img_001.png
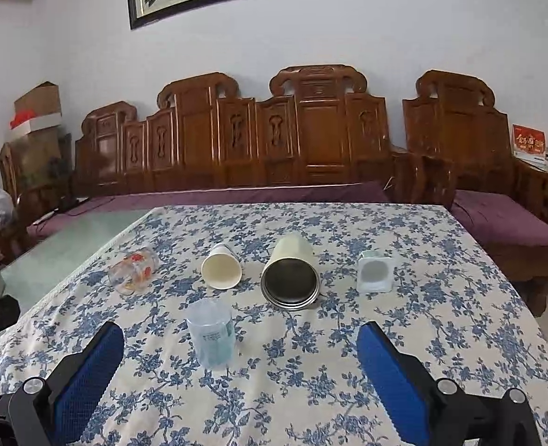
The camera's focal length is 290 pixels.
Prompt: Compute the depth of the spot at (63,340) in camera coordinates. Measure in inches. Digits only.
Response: 14.4

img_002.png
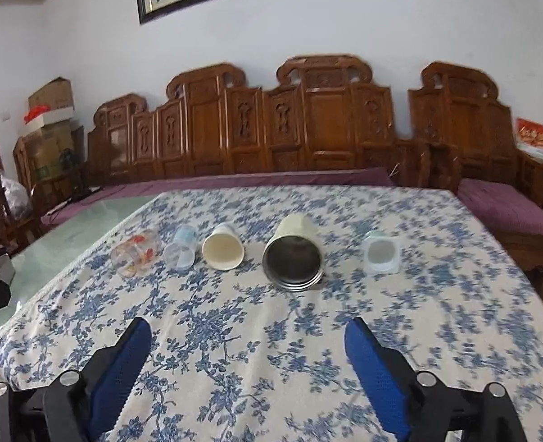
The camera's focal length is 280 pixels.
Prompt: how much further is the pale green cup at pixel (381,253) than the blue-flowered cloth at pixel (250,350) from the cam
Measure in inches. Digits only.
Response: 4.5

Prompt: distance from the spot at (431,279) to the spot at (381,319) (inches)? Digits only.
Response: 5.4

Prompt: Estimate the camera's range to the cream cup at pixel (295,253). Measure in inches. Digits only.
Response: 16.7

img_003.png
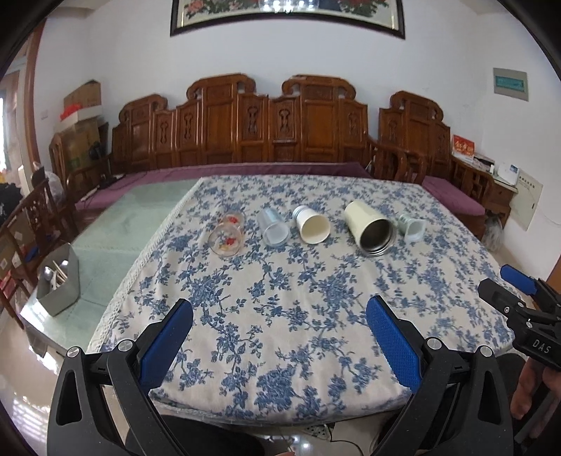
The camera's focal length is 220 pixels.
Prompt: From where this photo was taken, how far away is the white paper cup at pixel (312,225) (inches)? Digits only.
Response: 18.4

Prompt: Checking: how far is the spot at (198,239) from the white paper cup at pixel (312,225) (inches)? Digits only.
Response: 10.6

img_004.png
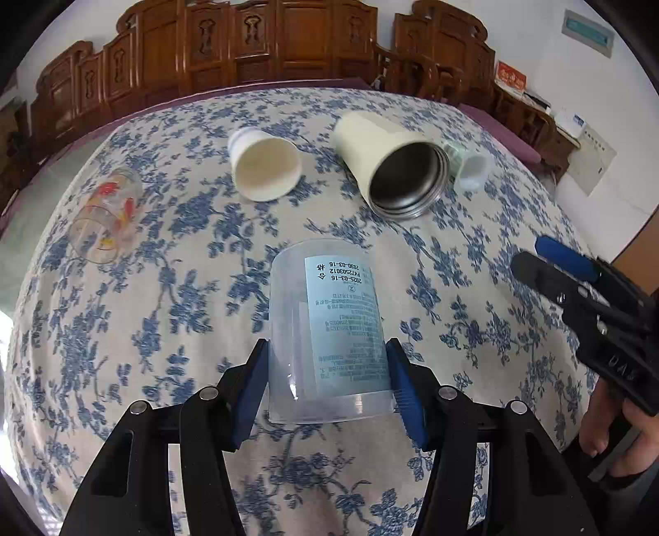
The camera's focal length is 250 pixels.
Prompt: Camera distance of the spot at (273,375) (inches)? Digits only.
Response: 3.9

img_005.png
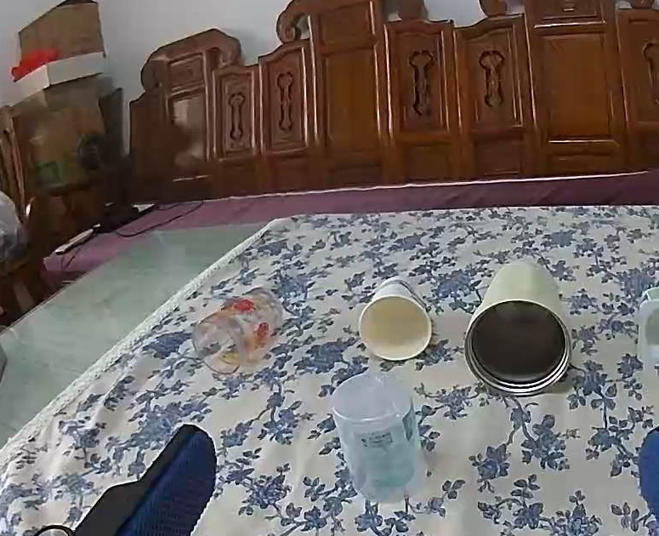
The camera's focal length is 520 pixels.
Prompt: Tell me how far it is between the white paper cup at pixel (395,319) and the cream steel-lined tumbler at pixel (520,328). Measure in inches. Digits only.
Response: 5.4

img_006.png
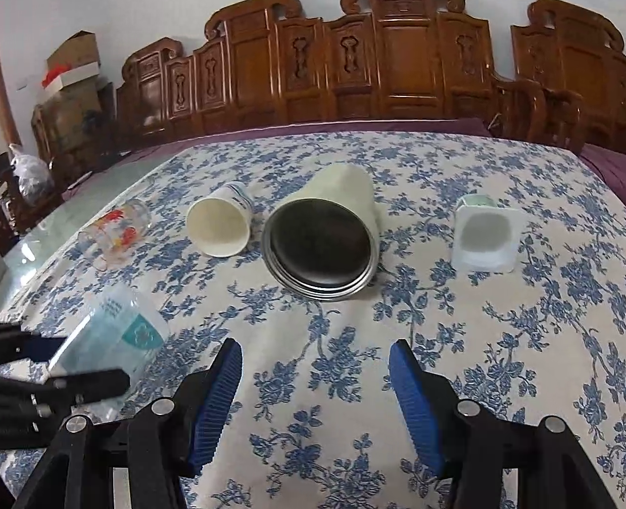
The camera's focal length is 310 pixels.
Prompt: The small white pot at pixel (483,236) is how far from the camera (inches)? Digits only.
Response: 9.7

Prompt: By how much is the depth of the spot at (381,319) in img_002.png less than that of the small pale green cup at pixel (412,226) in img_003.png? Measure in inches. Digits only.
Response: 5.2

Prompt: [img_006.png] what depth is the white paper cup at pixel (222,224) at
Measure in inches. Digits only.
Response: 12.8

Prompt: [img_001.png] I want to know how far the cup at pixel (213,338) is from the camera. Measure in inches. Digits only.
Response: 12.4

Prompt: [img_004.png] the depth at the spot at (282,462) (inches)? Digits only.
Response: 5.1

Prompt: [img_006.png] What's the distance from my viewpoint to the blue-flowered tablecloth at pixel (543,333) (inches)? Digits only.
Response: 7.5

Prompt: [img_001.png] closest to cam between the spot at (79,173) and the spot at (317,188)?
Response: spot at (317,188)

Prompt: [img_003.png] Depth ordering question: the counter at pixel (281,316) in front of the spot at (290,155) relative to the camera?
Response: Yes

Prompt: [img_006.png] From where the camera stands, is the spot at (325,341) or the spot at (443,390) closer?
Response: spot at (443,390)

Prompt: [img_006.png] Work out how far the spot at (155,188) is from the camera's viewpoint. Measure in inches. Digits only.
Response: 22.9

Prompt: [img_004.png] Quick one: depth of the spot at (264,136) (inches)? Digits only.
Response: 8.1

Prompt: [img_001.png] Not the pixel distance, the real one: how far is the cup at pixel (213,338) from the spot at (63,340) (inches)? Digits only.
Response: 11.7

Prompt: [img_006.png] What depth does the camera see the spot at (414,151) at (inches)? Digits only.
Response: 20.6

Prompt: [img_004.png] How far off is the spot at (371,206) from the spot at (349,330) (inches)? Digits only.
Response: 6.4

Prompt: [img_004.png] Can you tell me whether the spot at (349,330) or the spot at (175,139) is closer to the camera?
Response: spot at (349,330)

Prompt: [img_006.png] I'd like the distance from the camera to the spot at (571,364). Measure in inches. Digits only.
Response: 6.4

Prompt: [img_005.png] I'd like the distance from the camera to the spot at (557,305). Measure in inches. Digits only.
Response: 16.6

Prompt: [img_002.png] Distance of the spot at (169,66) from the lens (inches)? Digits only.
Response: 60.6

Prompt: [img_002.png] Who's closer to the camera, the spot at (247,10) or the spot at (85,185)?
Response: spot at (247,10)

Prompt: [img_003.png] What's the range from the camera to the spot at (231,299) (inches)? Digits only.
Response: 13.9

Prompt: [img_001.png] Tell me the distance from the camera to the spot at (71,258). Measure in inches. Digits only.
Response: 26.3

